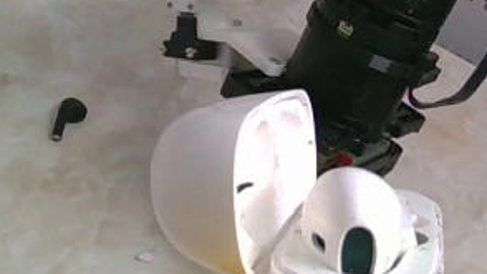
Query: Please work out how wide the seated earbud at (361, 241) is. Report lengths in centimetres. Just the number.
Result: 1.3
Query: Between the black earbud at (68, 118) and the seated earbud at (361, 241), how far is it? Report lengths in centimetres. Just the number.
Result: 35.4
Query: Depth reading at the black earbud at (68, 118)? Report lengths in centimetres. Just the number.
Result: 38.6
